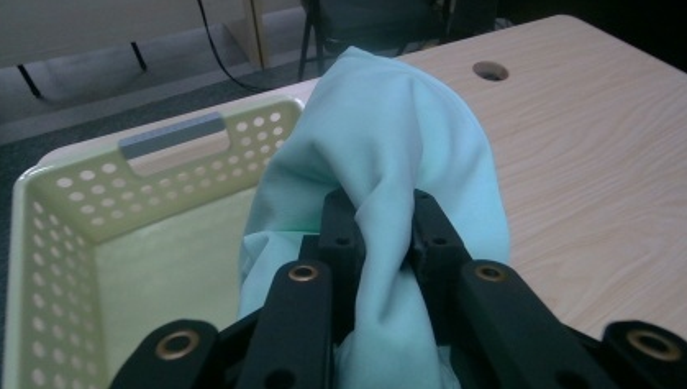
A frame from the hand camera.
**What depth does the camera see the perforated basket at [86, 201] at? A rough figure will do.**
roughly 0.27m

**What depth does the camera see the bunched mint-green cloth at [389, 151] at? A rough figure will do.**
roughly 0.09m

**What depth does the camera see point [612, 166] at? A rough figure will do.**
roughly 0.38m

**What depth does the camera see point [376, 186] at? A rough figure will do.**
roughly 0.09m

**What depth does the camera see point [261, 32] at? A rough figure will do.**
roughly 1.50m

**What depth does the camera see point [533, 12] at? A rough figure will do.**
roughly 1.05m

